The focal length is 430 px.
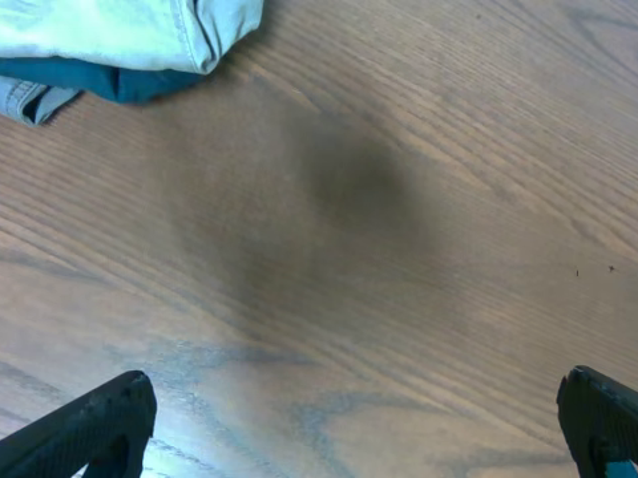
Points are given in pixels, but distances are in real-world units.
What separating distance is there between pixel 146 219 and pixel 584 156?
38.3 cm

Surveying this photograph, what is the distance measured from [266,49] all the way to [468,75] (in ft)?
0.60

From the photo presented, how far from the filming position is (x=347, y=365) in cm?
29.9

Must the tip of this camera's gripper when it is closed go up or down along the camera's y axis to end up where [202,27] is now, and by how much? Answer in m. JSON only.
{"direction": "up", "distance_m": 0.161}

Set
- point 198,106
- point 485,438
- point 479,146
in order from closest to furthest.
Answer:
1. point 485,438
2. point 198,106
3. point 479,146

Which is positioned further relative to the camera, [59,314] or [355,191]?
[355,191]

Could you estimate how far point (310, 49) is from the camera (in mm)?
364

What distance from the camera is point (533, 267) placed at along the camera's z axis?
0.35 m

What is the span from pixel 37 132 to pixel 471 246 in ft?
1.06

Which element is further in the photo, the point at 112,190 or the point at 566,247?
the point at 566,247

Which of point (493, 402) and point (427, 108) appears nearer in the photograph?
point (493, 402)

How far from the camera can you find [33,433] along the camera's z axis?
0.227 feet

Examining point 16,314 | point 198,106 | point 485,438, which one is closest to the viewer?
point 16,314

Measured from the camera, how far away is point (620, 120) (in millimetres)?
409

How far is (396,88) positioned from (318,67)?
2.73 inches

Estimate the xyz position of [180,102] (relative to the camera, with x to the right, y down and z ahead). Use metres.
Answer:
(-0.102, -0.101, 0.331)

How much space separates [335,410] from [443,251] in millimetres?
144

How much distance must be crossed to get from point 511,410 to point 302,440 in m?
0.16

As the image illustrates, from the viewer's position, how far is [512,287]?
1.108ft

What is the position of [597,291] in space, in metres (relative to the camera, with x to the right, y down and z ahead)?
(0.241, 0.046, 0.351)

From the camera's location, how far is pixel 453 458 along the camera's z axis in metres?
0.29

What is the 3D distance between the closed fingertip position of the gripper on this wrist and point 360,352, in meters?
0.21

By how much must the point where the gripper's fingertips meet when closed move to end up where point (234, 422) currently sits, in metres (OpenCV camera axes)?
(-0.061, 0.083, 0.183)

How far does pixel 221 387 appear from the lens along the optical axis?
282mm

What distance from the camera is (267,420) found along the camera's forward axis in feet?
0.92

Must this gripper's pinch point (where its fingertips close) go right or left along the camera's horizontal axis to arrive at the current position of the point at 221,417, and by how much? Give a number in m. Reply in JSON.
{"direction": "left", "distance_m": 0.069}

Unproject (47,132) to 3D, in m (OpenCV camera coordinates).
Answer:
(-0.183, -0.072, 0.307)
